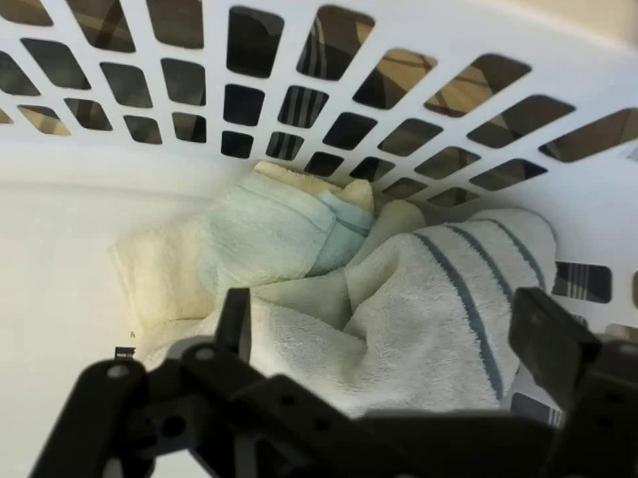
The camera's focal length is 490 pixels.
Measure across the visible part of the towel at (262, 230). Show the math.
Physical size ≈ 20.8 cm
Opposite edges: (124, 292), (369, 184)
Size in the image = sqrt((369 - 124)^2 + (292 - 184)^2) = 268 px
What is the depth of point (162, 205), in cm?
39.6
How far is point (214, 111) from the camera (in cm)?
30.3
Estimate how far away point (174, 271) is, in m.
0.386
